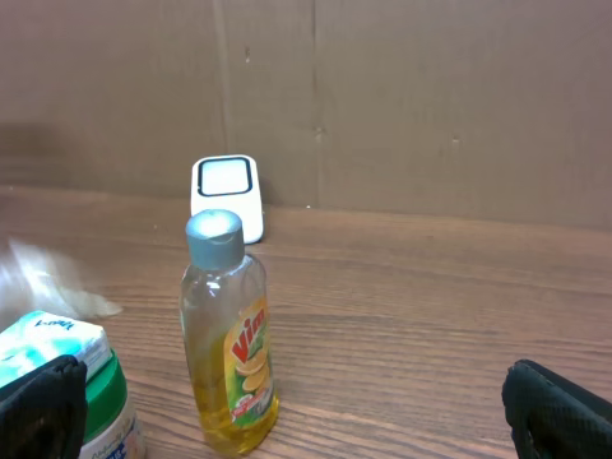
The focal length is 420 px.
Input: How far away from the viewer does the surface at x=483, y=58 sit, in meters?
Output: 0.508 meters
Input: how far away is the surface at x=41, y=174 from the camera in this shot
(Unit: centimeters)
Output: 78.6 centimeters
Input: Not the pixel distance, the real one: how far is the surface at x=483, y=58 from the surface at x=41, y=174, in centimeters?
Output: 78.6 centimeters
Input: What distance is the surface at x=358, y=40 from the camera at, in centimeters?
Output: 53.7 centimeters
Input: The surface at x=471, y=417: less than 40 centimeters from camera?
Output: yes
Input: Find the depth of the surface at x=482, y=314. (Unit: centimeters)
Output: 40.4 centimeters
